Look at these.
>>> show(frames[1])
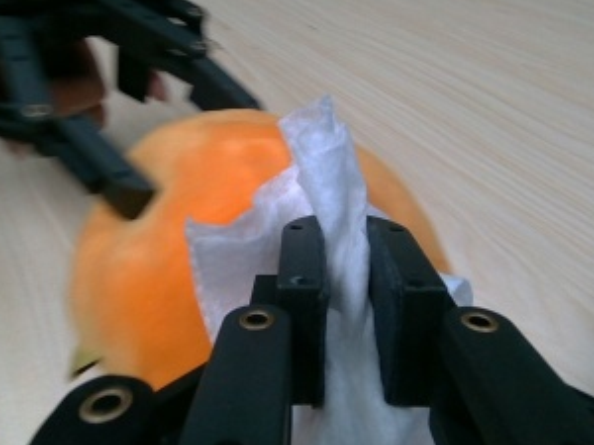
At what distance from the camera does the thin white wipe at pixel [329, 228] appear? About 9.8 cm from the camera.
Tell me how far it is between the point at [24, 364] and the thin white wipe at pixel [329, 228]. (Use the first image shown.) Close to 17.6 cm.
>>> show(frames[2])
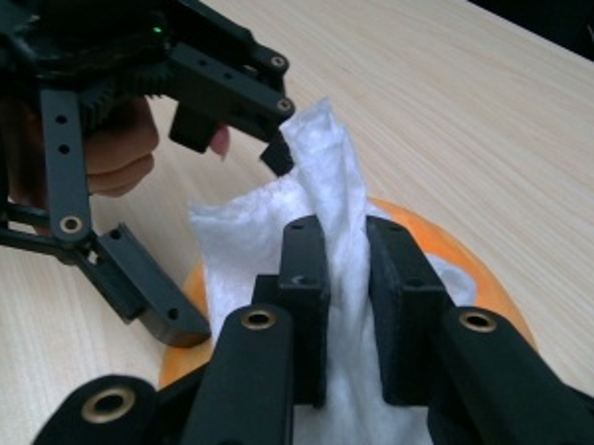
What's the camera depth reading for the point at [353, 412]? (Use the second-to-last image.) About 7.8 cm from the camera.
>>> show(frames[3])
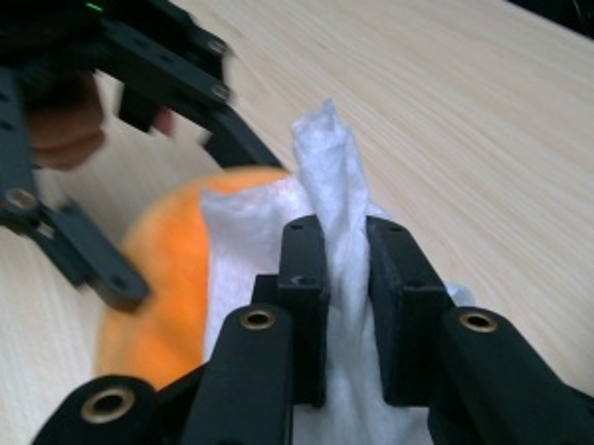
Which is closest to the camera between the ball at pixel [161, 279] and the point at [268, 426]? The point at [268, 426], I think.
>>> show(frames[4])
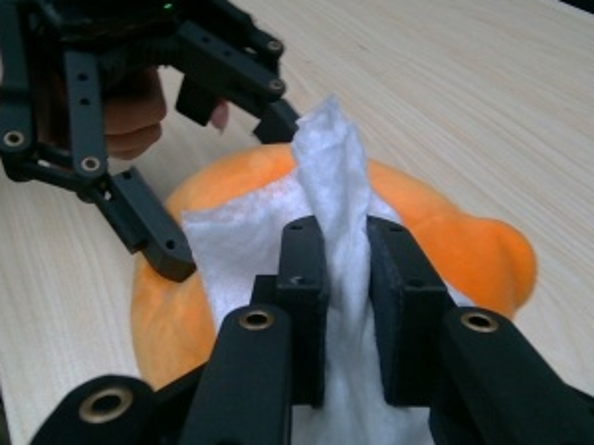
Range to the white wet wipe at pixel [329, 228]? Close to 9.6 cm.
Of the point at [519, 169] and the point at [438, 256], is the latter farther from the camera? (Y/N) N
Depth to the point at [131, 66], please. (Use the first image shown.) 20.5 cm from the camera.
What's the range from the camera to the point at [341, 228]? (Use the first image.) 9.9 cm.
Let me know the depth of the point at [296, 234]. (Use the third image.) Close to 9.2 cm.
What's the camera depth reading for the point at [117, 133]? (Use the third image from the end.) Roughly 17.5 cm from the viewpoint.
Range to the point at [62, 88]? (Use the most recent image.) It's about 16.2 cm away.
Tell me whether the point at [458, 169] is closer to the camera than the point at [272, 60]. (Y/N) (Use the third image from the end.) N
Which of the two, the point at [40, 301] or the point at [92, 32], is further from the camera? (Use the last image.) The point at [40, 301] is more distant.
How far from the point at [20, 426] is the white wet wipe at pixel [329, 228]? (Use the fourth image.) Close to 18.1 cm.
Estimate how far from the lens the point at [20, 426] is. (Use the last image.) It's roughly 18.9 cm from the lens.
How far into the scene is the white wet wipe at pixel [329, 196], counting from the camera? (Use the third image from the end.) Depth: 10.7 cm.
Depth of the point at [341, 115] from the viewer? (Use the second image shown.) 36.3 cm, roughly.
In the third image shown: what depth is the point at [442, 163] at It's about 31.0 cm away.
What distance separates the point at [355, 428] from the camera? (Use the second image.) Depth: 7.6 cm.
